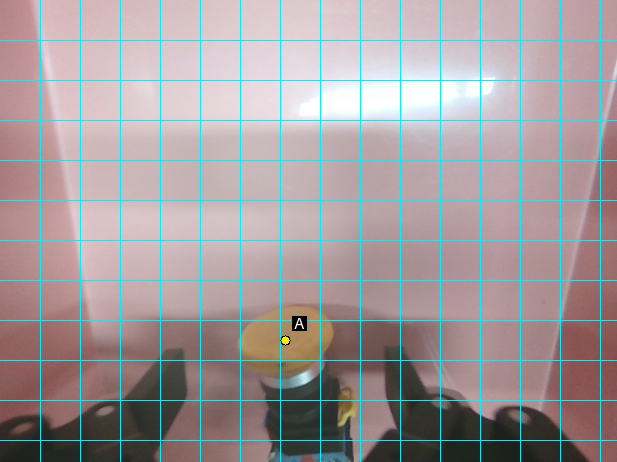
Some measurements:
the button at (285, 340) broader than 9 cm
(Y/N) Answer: N.
